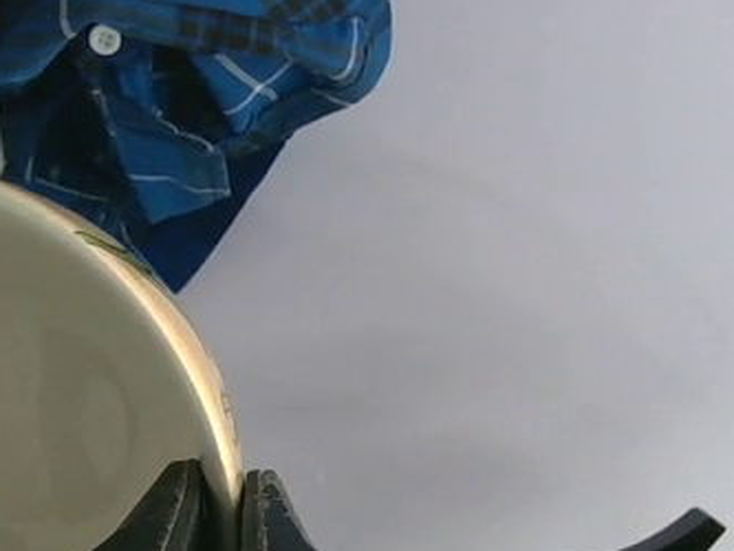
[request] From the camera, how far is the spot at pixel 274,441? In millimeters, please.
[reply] 569
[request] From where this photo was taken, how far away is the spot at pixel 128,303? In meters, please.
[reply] 0.126
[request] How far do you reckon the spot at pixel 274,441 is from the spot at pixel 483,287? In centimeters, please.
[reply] 17.1
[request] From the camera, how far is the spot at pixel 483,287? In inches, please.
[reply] 21.2
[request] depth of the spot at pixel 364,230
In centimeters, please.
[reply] 52.8
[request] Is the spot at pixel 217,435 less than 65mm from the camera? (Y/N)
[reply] N.
